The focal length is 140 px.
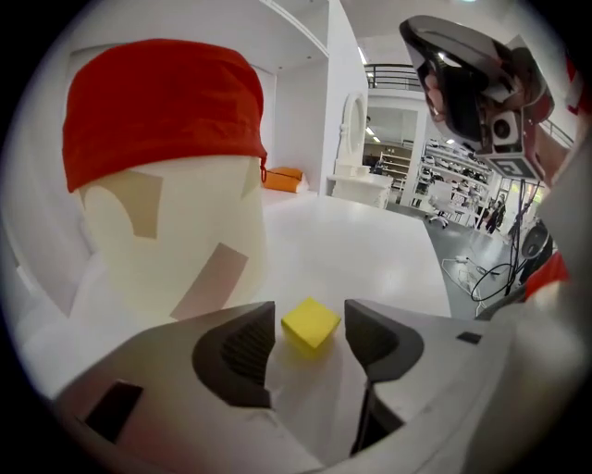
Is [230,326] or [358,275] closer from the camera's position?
[230,326]

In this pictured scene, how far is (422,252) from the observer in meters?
0.203

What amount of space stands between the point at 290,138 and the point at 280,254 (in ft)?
1.507

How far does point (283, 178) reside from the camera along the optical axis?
42.7 cm

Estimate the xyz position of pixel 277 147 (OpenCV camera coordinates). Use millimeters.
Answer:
(-88, -349, 481)

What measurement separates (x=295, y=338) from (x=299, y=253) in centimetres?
12.0

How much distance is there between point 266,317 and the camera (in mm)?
77

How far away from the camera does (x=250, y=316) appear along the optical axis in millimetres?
65

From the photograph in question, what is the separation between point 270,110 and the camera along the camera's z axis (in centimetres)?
41.5

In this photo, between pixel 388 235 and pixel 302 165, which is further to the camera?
pixel 302 165

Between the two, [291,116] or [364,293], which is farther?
[291,116]

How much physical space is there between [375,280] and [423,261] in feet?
0.370

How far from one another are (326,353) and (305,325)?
3.7 centimetres

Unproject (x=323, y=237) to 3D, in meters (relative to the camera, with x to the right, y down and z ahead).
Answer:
(0.037, -0.001, 0.229)

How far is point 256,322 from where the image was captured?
0.065 m

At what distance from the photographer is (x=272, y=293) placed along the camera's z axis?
0.136 metres

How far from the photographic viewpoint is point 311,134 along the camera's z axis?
40.8 centimetres

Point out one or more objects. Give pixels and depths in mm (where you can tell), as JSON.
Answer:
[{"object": "yellow block", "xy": [311, 322], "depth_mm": 85}, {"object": "bucket", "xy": [167, 186]}]
